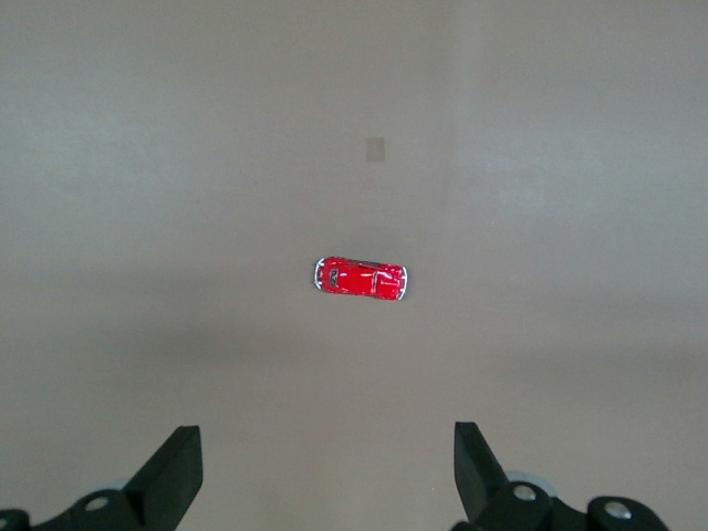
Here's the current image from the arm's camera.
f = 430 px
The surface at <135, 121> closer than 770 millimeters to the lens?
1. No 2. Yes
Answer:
2.
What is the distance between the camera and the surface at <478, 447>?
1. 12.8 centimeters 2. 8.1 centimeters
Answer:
1.
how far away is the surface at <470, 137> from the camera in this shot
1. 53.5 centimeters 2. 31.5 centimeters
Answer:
1.
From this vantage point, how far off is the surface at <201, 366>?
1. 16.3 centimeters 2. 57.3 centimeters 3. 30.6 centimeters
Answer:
2.
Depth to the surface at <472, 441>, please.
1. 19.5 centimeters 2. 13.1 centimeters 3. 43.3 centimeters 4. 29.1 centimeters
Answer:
2.
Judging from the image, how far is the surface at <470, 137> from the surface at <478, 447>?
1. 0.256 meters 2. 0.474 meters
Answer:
2.
